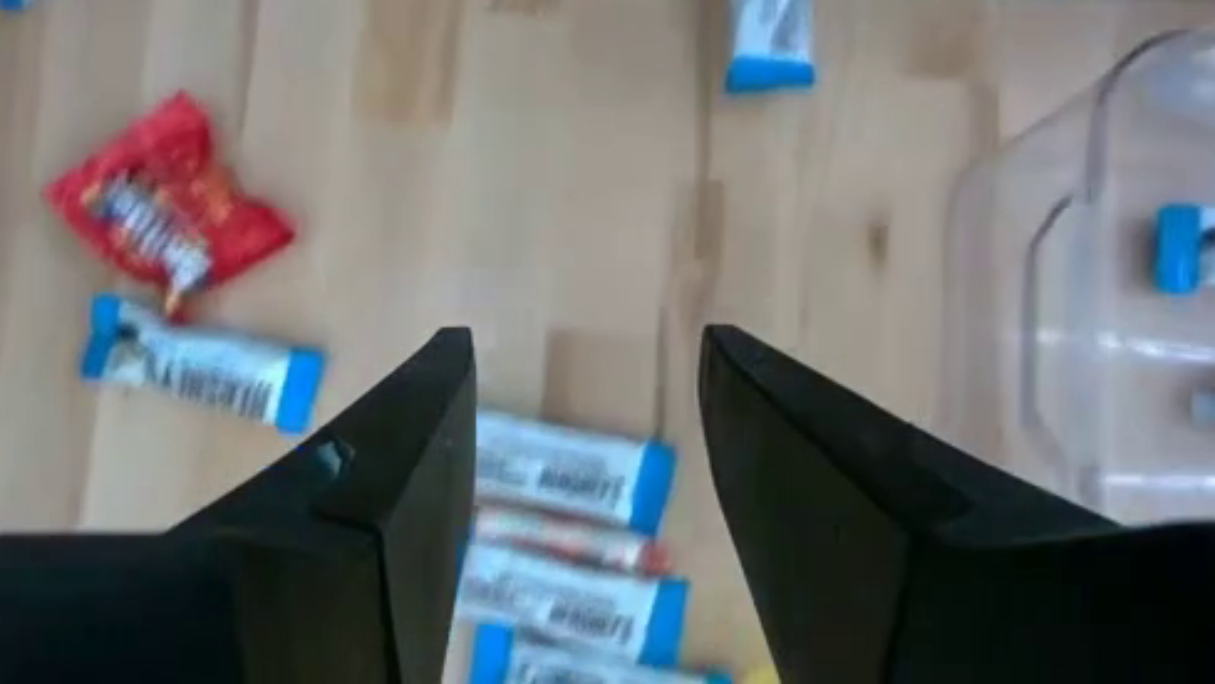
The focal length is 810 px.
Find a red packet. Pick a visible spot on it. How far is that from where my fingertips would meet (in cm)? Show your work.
Where the fingertips would meet: pixel (610, 370), depth ≈ 10.9 cm
Red packet: pixel (152, 201), depth ≈ 31.5 cm
Forward = object depth - fingertip depth = 31.5 - 10.9 = 20.6 cm
Right of the fingertips ≈ -15.9 cm
Down from the fingertips ≈ -3.1 cm
Distance = sqrt(forward^2 + right^2 + down^2) = sqrt(20.6^2 + (-15.9)^2 + (-3.1)^2) = 26.2 cm
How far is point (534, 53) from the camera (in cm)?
33.3
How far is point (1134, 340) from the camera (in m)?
0.309
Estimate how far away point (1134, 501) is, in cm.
30.1
